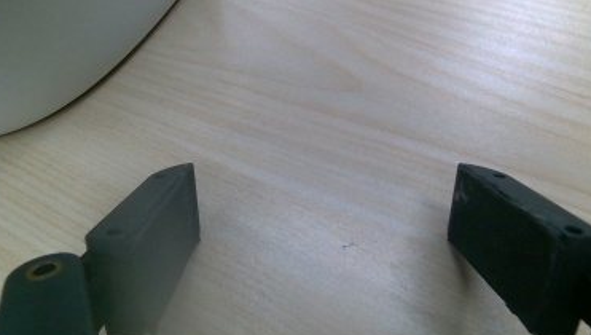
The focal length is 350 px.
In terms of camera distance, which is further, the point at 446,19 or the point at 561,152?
the point at 446,19

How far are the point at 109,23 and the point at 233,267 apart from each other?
11.3cm

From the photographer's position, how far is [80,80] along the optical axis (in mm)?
145

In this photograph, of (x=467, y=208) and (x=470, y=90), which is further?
(x=470, y=90)

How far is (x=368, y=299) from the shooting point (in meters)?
0.107

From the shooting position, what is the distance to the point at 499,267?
0.253 feet

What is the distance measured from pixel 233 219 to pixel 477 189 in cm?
7.7

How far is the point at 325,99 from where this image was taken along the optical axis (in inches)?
5.62

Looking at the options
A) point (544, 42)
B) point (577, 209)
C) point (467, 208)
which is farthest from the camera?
point (544, 42)

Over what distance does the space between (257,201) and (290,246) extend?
20 millimetres

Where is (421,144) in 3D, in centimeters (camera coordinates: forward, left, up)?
(13.1, -4.8, 0.9)

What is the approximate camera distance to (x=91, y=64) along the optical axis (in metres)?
0.145

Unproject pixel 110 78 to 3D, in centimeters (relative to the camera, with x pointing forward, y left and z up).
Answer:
(15.6, 8.4, 4.0)

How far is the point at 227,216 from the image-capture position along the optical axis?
0.403ft

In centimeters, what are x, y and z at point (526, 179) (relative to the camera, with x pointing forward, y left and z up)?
(12.3, -8.2, -0.4)

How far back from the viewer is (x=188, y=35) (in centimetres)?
16.4

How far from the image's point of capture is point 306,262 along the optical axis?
114mm

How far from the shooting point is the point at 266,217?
0.122m

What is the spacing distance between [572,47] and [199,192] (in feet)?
0.559

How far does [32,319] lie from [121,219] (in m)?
0.023

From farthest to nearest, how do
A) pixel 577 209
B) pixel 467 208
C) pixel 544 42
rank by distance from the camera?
1. pixel 544 42
2. pixel 577 209
3. pixel 467 208

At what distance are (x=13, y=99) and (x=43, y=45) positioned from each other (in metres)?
0.025
